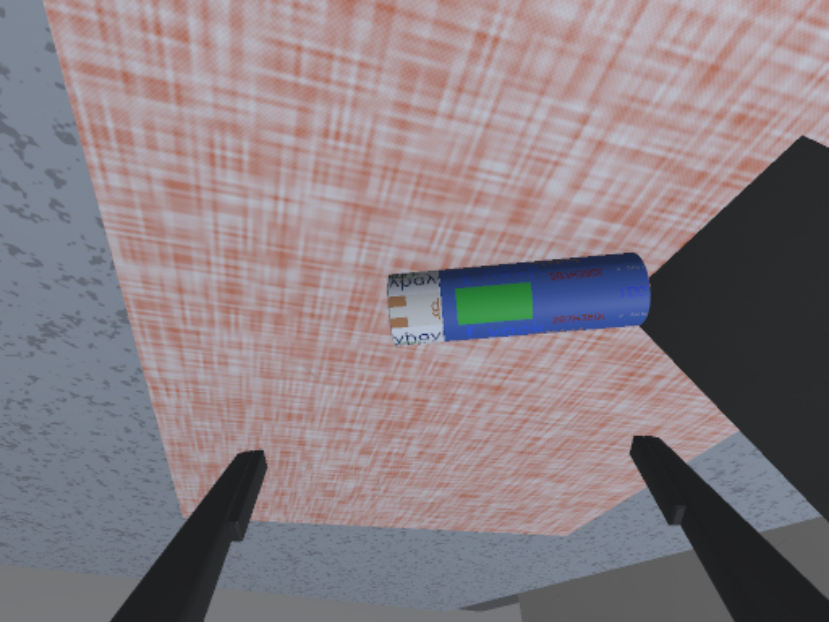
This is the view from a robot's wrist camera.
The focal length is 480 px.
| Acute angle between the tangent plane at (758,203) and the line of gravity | 35 deg |
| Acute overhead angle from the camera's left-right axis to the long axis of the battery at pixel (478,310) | 5 deg |
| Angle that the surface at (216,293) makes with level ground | 0 deg |
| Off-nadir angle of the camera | 49 deg |
